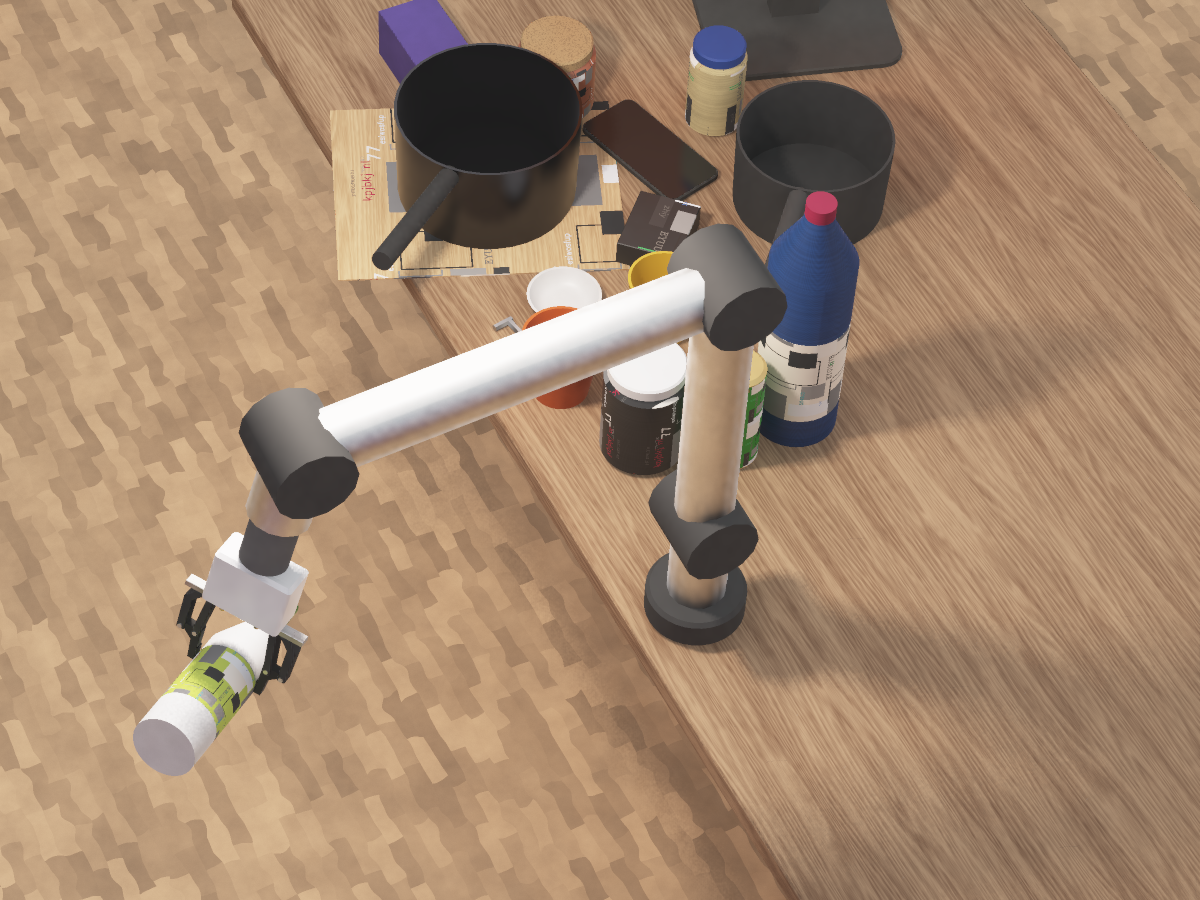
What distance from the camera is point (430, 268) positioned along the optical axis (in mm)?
3369

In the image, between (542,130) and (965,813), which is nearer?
(965,813)

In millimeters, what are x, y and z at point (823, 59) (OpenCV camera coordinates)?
(252, -441, 3587)

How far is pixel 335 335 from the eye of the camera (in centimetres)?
412.8

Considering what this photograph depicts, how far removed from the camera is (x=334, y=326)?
13.575 ft

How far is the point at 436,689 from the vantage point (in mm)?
3776

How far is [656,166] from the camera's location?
11.378 feet

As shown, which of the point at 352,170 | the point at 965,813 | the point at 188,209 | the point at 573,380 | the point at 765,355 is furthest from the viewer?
the point at 188,209

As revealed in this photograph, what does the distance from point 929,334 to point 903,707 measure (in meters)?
0.48

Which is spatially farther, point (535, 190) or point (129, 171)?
point (129, 171)

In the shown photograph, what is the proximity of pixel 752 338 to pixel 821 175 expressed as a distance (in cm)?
76.9

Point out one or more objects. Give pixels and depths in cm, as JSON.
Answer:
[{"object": "bowl", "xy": [563, 289], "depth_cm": 335.4}, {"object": "phone", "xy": [650, 151], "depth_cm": 348.2}]

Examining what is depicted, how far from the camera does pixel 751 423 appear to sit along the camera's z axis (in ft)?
10.36

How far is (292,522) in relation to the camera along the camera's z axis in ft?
8.79

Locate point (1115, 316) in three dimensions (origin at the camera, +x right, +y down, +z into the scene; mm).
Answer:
(546, -141, 3367)

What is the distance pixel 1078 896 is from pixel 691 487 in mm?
514

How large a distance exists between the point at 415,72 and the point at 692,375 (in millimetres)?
735

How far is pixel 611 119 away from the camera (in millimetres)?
3512
